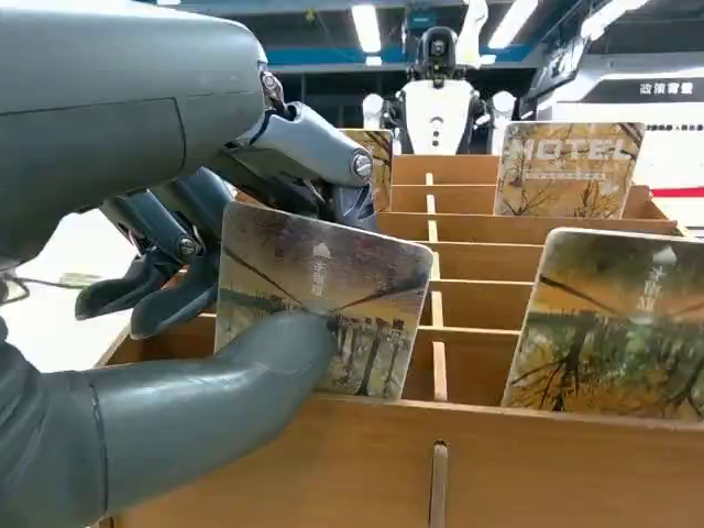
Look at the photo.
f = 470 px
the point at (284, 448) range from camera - 13.3 cm
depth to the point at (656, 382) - 13.6 cm
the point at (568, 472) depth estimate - 12.7 cm
